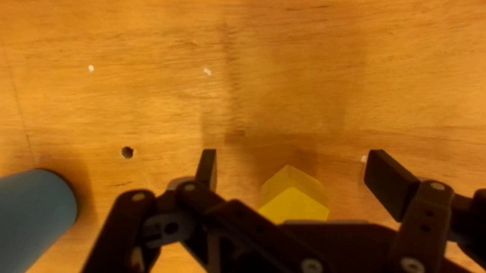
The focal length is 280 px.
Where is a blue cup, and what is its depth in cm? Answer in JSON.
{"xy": [34, 215], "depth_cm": 17.4}
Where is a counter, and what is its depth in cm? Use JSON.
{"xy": [285, 76], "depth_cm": 17.7}
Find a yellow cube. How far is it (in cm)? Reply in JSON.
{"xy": [294, 203], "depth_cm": 14.4}
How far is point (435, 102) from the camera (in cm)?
16.9
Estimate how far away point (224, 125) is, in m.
0.188
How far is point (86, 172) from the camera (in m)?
0.209
